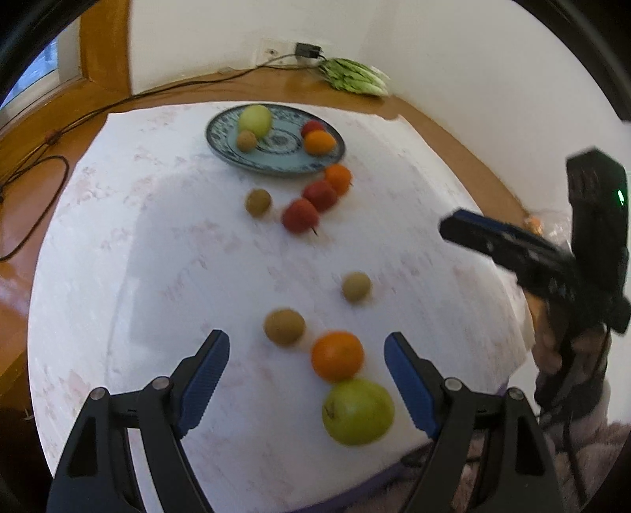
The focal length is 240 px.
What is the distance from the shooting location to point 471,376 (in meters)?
0.183

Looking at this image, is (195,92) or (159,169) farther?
(195,92)

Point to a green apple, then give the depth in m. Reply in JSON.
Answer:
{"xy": [358, 410], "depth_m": 0.114}

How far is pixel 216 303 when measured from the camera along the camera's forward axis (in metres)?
0.165

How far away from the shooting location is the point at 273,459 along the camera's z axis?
120mm

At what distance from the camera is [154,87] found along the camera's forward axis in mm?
335

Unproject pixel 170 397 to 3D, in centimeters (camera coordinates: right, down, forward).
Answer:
(-4.4, 4.2, 6.3)

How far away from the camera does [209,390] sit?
0.082 m

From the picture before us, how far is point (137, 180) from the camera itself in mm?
199

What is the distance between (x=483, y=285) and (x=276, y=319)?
0.872 ft

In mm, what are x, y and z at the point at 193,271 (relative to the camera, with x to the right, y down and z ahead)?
(-85, 2, 171)

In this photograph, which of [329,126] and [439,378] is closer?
[439,378]

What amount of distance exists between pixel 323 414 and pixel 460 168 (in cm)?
55.6

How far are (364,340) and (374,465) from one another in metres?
0.102

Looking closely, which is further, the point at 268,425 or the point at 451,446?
the point at 268,425

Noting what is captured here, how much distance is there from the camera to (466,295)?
231 mm

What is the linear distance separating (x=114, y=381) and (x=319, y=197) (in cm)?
22.3

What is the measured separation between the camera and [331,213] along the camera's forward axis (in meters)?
0.237

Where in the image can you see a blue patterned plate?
[276,164]
